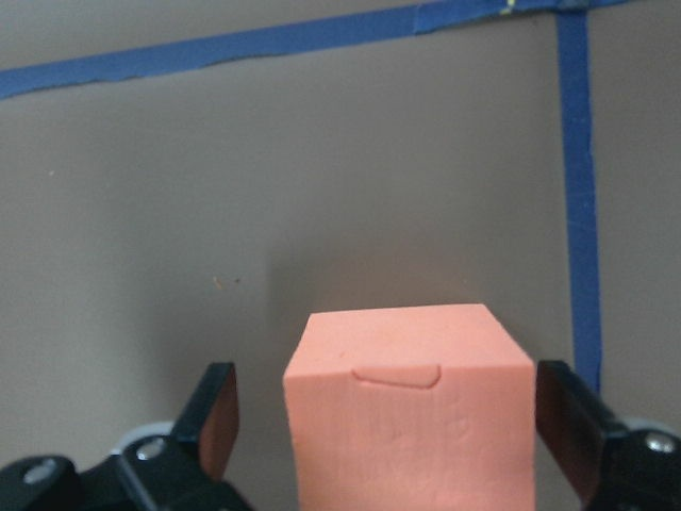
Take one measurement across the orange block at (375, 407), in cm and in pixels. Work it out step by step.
Physical size ~ 5.7 cm
Edges: (287, 407), (533, 407)
Apparent size = 533 - 287 = 246 px
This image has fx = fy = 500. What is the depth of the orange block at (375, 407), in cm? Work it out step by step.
Depth = focal length * physical size / apparent size = 500 * 5.7 / 246 = 11.6 cm
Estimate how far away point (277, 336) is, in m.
0.180
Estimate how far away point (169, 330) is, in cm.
18.3
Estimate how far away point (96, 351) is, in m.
0.186
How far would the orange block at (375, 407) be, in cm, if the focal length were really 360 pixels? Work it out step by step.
Depth = focal length * physical size / apparent size = 360 * 5.7 / 246 = 8.3 cm
